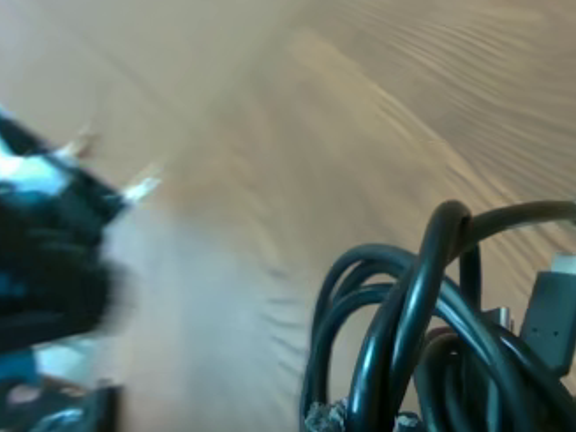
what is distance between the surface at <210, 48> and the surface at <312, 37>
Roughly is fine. Roughly 16 centimetres in a straight line.
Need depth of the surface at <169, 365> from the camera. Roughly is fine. Estimated at 51 centimetres.
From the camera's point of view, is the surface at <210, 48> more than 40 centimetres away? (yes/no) Yes.
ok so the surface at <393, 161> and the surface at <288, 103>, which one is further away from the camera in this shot The surface at <288, 103> is the farther one.
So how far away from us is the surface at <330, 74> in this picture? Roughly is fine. Depth: 65 centimetres.
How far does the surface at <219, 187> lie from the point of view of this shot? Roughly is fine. I'd say 68 centimetres.
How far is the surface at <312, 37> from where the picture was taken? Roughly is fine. 77 centimetres, roughly.
